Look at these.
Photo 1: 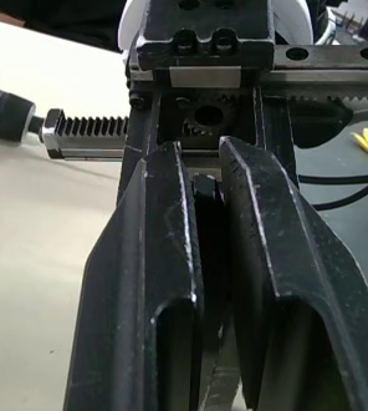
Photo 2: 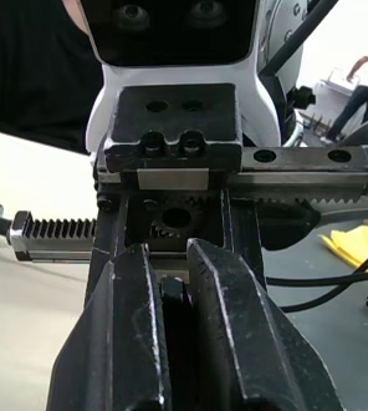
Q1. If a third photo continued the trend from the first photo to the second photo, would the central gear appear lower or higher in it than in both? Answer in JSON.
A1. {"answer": "lower"}

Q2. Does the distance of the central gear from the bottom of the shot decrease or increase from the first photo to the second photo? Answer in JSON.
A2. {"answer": "decrease"}

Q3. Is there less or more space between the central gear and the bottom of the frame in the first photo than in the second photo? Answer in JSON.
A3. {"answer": "more"}

